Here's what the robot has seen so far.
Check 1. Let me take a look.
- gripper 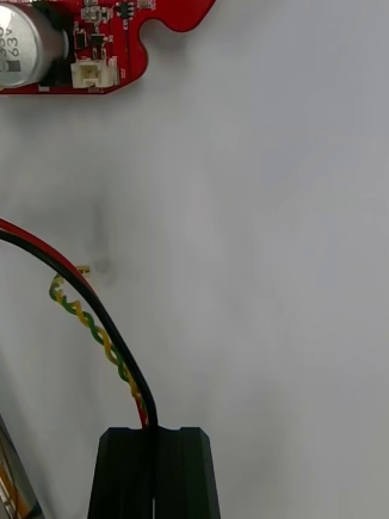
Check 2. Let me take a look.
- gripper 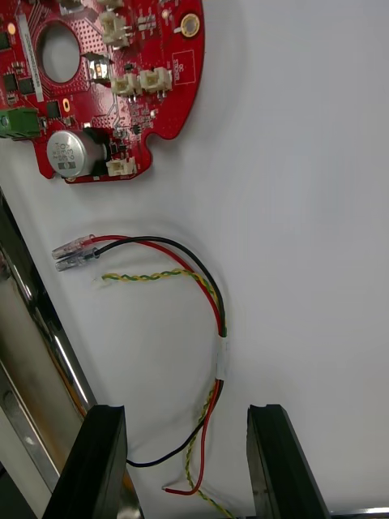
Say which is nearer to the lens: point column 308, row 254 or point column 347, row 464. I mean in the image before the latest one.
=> Point column 308, row 254.
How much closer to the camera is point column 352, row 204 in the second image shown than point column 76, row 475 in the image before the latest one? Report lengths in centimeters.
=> 4.5 centimetres.
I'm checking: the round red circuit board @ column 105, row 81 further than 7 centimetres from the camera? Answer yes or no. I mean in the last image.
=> Yes.
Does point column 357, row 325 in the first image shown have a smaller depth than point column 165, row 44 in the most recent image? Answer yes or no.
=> No.
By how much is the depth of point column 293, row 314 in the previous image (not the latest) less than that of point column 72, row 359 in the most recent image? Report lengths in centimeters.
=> 2.4 centimetres.
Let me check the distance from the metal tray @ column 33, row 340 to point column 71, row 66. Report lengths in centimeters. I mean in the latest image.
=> 11.8 centimetres.
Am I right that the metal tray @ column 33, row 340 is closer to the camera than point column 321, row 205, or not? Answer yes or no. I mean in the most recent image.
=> No.
